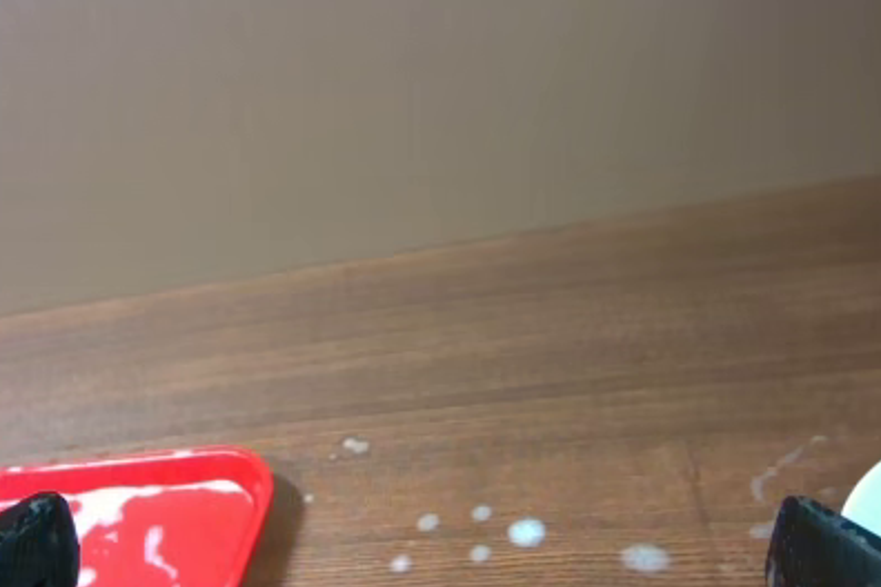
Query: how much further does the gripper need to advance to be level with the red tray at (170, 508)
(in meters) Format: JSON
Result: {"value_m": 0.233}
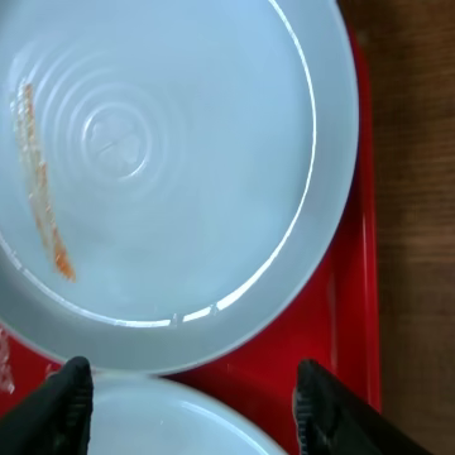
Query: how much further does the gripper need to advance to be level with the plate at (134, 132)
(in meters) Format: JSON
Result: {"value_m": 0.103}
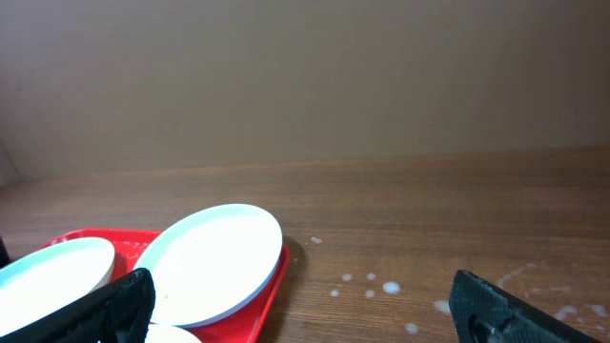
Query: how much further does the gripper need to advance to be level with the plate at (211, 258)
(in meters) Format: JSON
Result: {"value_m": 0.242}
